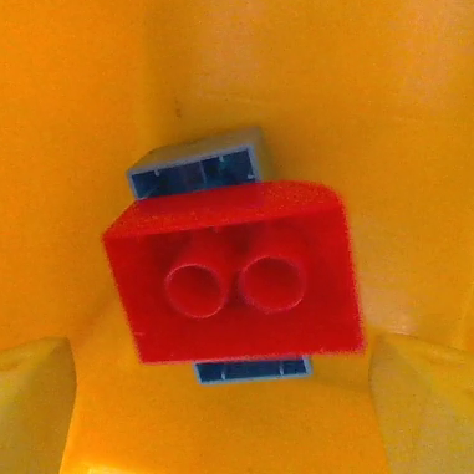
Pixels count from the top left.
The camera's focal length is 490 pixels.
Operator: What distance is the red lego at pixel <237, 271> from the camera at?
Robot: 9.5 cm
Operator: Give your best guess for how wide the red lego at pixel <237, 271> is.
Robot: 4.6 cm
